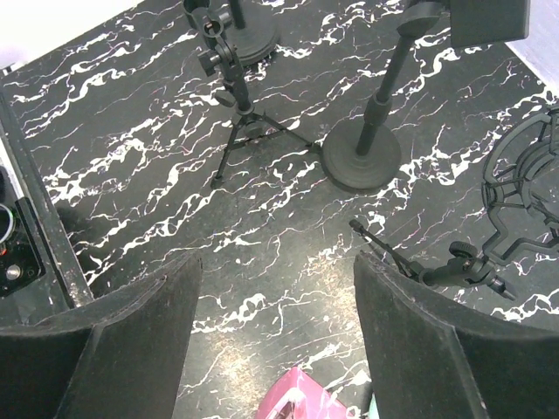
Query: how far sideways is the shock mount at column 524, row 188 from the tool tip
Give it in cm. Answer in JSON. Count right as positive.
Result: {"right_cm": 15.3}
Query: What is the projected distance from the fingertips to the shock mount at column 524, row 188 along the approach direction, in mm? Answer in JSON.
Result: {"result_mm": 67}
